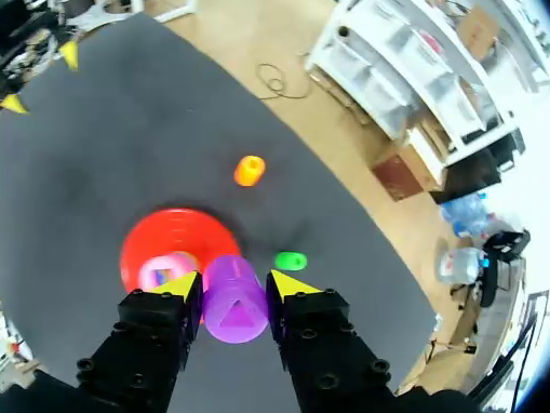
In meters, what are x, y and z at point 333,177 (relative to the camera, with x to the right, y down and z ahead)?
(0.107, -0.050, 0.404)

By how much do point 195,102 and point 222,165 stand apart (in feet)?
0.431

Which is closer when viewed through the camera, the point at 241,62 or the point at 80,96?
the point at 80,96

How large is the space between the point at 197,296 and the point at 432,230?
1971 millimetres

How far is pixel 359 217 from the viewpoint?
406mm

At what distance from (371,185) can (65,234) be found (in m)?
1.516

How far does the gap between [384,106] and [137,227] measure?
5.304ft

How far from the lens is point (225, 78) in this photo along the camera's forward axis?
379mm

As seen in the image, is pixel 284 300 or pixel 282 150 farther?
pixel 282 150

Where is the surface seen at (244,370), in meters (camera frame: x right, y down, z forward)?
(-0.037, 0.265, 0.297)

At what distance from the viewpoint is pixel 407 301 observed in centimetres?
41.4

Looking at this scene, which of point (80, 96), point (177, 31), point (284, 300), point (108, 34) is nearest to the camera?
point (284, 300)

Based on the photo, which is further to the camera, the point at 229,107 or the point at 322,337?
the point at 229,107

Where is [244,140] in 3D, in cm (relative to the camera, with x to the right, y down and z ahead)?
(-4.9, -11.0, 36.7)

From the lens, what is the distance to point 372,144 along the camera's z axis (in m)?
1.486

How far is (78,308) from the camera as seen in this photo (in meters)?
0.233

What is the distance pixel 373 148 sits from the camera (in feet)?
4.855

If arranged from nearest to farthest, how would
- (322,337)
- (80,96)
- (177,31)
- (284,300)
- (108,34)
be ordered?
(322,337), (284,300), (80,96), (108,34), (177,31)

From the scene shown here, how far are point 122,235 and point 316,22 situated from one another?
2.432m

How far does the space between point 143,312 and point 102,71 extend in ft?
1.611

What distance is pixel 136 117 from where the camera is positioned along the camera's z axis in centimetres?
31.6

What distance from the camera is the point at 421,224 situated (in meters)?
1.504

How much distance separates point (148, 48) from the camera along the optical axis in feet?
1.126
